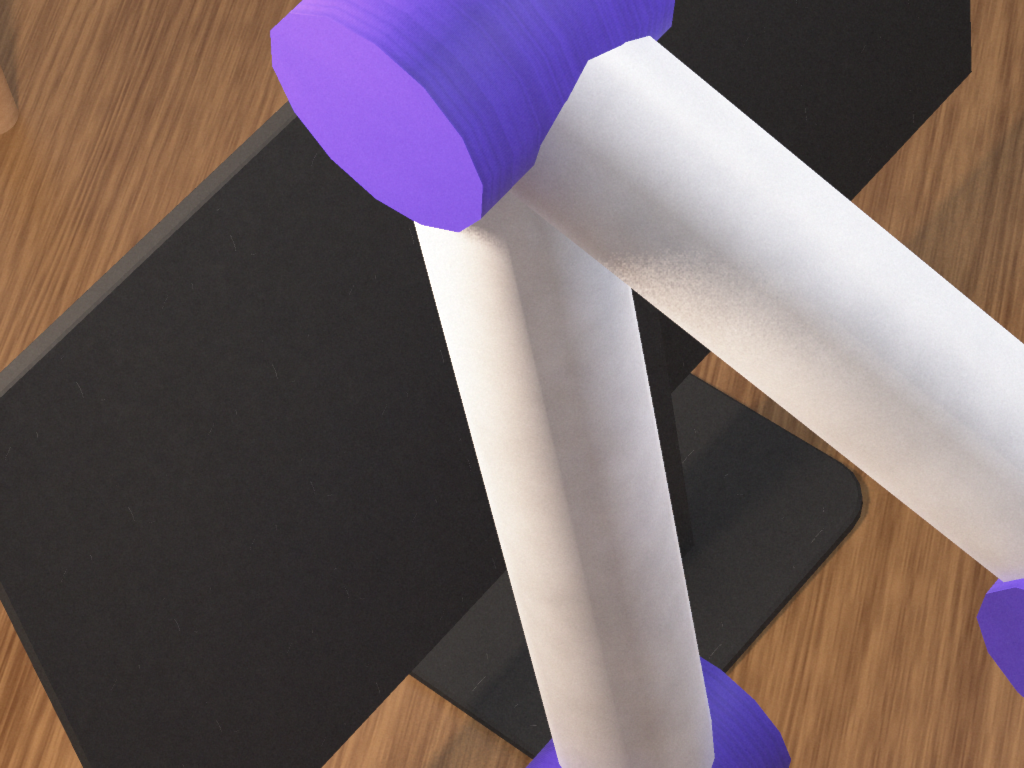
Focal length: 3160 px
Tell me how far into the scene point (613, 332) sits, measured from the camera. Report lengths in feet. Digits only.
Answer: 3.3
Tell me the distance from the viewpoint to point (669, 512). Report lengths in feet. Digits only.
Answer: 3.7
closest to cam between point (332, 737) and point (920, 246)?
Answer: point (332, 737)
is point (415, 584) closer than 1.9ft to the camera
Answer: No
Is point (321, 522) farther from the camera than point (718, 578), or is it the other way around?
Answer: point (718, 578)
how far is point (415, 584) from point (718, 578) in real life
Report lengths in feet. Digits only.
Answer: 0.7
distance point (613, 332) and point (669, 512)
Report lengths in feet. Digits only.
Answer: 0.4
